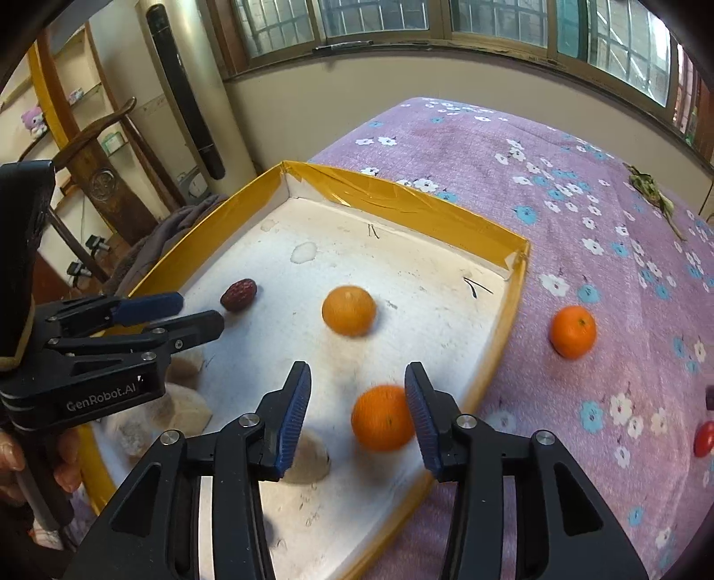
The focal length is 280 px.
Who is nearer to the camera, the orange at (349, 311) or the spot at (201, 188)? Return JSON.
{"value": "orange at (349, 311)"}

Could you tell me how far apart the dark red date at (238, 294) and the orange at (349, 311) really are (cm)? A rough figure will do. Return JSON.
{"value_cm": 9}

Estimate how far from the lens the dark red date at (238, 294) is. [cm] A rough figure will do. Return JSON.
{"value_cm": 19}

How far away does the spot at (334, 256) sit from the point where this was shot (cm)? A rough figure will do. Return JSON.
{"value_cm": 21}

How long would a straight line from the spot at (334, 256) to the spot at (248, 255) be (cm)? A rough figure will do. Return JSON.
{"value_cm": 8}

